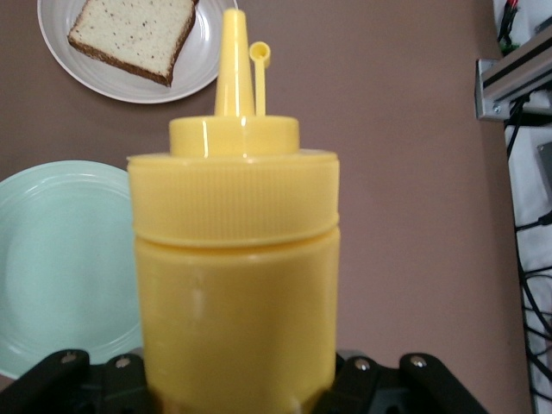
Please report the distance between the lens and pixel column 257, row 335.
Its depth is about 77 mm.

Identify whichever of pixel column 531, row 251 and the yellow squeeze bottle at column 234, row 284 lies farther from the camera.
I'd go with pixel column 531, row 251.

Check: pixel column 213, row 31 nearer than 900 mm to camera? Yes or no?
Yes

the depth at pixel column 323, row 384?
91 mm, roughly.

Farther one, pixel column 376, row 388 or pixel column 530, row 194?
Pixel column 530, row 194 is the more distant one.

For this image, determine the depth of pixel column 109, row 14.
Around 345 mm.

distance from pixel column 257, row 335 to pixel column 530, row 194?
About 500 mm, straight-line.

